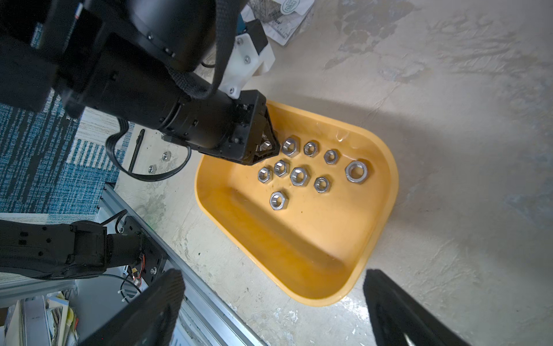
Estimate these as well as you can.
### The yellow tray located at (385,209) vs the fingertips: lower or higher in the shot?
higher

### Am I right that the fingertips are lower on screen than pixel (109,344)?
no

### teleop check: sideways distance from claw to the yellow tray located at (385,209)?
right by 92 mm

